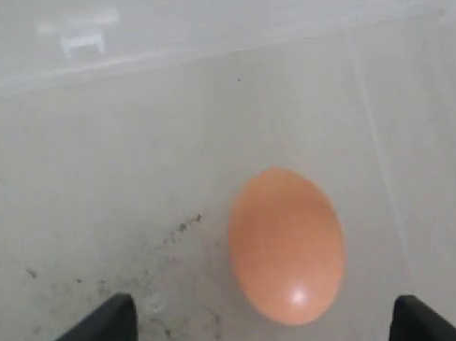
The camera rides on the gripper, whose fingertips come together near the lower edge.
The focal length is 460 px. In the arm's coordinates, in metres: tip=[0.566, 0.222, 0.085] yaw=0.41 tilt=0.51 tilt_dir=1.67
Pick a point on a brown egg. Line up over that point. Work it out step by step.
Brown egg: at (286, 247)
Spot straight below the gripper: (234, 301)
Offset right in the picture: about 0.011 m
Offset up in the picture: about 0.023 m
Picture right, in the arm's axes = (cos(yaw), sin(yaw)) = (cos(0.41), sin(0.41)) = (0.917, 0.399)
Picture up, in the arm's axes = (-sin(yaw), cos(yaw)) = (-0.399, 0.917)
Move = offset right * picture right + offset up * picture up = 0.011 * (0.917, 0.399) + 0.023 * (-0.399, 0.917) = (0.001, 0.025) m
Goal = tip + move = (0.566, 0.222) + (0.001, 0.025) = (0.567, 0.247) m
Distance to move = sqrt(0.001^2 + 0.025^2) = 0.025 m
Lined up to begin with (within 0.02 m)? 0.025 >= 0.02, so no
